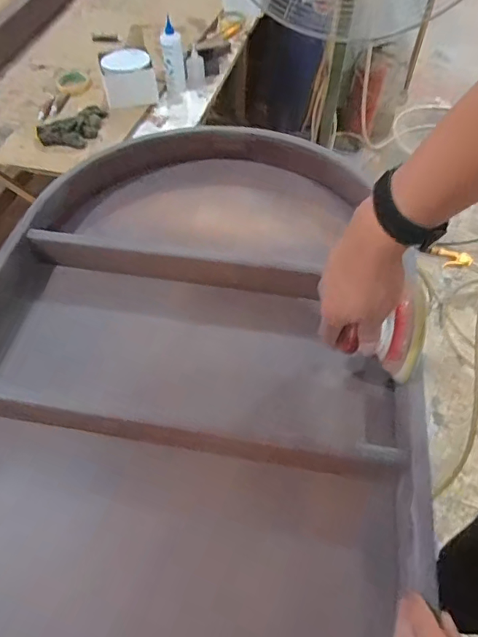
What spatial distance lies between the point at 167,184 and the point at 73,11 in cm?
113.4

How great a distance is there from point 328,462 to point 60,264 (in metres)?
0.503

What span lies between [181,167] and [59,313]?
1.196 feet

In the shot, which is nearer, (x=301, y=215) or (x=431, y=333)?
(x=301, y=215)

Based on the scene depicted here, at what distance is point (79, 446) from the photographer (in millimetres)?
568

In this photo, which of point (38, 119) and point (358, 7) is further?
point (358, 7)

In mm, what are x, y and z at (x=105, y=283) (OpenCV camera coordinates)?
(-206, -54, 714)

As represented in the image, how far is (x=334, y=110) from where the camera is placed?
6.546ft

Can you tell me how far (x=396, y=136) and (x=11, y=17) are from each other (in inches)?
70.91

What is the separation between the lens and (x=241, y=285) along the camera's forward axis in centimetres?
69.6

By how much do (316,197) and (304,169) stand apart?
0.060 meters

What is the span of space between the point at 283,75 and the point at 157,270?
4.942ft

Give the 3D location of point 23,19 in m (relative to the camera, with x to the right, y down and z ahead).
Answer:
(-0.673, -0.934, 1.447)

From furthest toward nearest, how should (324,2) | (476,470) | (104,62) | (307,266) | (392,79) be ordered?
(392,79) > (324,2) > (476,470) > (104,62) > (307,266)

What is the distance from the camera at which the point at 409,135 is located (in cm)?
243.1

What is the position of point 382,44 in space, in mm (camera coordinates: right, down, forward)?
(617, -1173, 1985)

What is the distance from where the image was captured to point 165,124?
1.218 metres

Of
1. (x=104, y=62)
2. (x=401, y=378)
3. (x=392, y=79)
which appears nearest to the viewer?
(x=401, y=378)

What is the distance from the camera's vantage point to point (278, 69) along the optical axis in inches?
72.46

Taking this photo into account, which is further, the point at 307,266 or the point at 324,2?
the point at 324,2

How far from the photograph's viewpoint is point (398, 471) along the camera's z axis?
18.96 inches

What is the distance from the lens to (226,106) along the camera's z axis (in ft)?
6.851

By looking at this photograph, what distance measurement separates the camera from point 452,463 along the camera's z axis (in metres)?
1.424
